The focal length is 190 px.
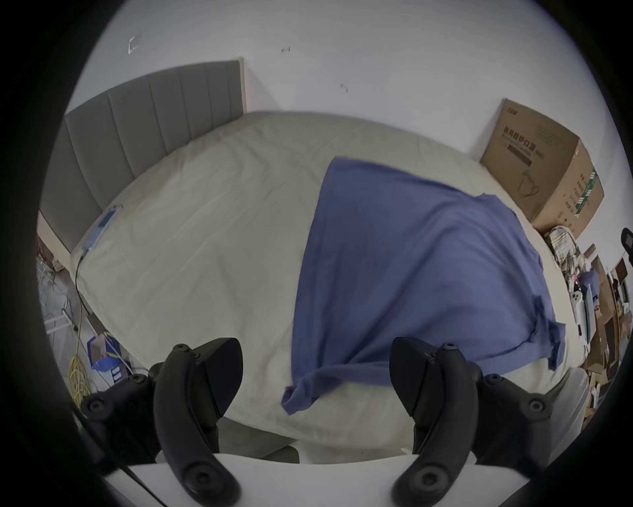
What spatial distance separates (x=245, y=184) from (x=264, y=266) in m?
0.204

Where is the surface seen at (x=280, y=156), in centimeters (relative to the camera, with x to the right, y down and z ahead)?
(-9.1, -24.4, 42.1)

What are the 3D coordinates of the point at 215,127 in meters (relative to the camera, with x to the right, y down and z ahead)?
(-0.485, -0.606, 0.677)

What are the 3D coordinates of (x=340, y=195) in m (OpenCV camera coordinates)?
(0.042, -0.108, 0.329)

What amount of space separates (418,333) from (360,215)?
7.86 inches

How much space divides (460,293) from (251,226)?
327 millimetres

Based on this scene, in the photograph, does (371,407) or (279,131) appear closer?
(371,407)

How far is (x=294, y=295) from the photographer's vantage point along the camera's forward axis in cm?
20.7

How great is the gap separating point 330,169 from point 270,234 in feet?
0.733

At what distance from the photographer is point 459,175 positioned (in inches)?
19.69

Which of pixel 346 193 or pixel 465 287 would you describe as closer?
pixel 465 287

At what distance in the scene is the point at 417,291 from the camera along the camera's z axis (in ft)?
0.719

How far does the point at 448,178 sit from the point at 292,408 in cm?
66.1

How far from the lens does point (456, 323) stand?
0.616ft

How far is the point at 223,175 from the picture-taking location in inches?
14.17

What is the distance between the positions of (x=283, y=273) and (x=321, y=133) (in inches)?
21.91

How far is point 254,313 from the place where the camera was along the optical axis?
0.190m

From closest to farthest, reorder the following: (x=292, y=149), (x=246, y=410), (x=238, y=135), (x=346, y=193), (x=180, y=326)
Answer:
(x=246, y=410), (x=180, y=326), (x=346, y=193), (x=292, y=149), (x=238, y=135)

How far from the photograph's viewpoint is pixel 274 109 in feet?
2.857

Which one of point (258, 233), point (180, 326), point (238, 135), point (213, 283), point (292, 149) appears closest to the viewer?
point (180, 326)

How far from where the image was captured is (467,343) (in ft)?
0.560

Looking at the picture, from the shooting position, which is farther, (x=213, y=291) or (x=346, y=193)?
(x=346, y=193)

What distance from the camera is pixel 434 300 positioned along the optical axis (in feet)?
0.694
